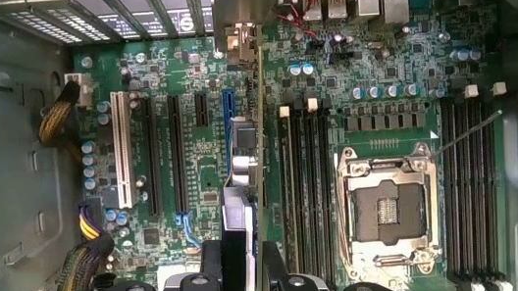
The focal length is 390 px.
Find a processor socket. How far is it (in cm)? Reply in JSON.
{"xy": [387, 196], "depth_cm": 29.1}
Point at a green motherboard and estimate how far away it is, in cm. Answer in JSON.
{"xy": [379, 91], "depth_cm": 28.8}
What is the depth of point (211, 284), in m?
0.112
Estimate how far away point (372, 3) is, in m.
0.259
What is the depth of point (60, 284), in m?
0.219
